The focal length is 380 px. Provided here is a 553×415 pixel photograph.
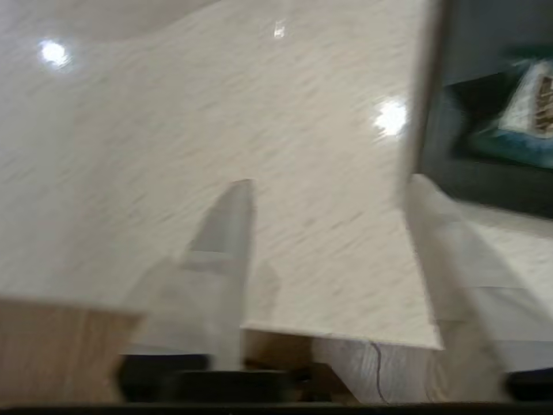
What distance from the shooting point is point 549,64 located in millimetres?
230

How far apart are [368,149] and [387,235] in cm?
5.2

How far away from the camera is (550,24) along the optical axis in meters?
0.23

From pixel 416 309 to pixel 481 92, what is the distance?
13.8 centimetres

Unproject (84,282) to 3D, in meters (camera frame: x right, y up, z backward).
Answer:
(-0.102, -0.040, -0.203)

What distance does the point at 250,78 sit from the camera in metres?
0.22

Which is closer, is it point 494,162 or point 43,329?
point 494,162

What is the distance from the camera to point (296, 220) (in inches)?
8.45

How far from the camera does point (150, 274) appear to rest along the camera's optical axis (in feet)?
0.68

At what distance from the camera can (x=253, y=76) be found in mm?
219

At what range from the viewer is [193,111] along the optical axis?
215 mm

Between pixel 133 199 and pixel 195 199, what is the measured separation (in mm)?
33

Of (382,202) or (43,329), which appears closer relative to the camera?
(382,202)

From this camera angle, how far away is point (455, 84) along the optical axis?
0.23 meters

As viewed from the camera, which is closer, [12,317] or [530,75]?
[530,75]

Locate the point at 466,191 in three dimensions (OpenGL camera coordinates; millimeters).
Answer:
(114, 10, -220)

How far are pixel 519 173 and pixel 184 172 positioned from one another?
201 millimetres

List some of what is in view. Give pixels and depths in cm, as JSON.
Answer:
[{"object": "teal sachet", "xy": [537, 110], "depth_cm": 22.5}]
